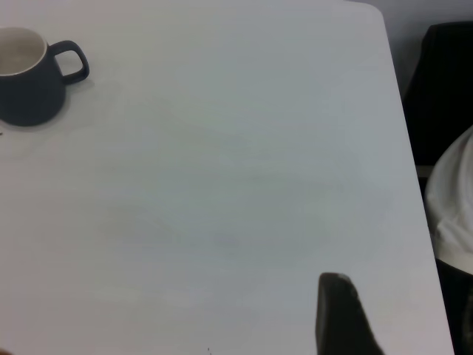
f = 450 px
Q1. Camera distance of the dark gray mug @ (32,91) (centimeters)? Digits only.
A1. 51.0

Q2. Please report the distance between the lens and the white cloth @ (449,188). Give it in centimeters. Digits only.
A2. 73.6

